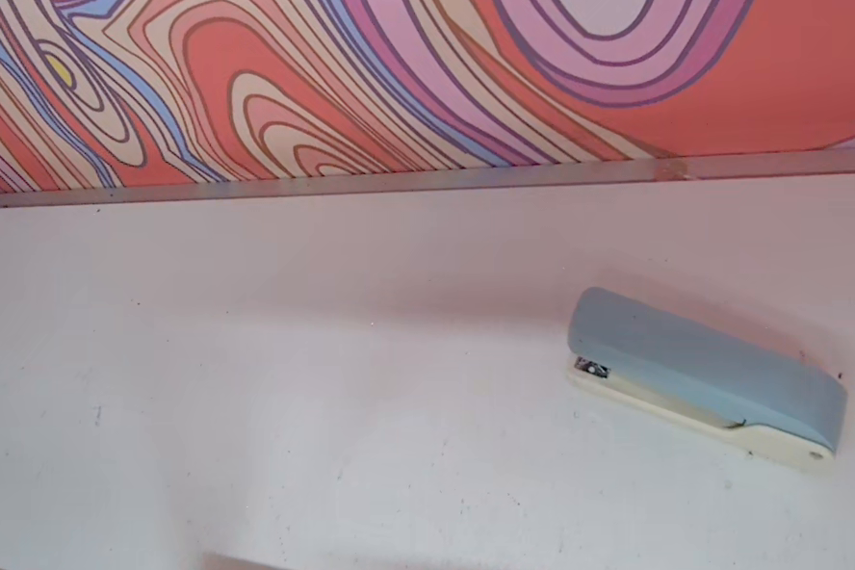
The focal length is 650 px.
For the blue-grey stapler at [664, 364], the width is 5.9 cm.
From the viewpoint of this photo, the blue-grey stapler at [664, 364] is 35.6 cm away.
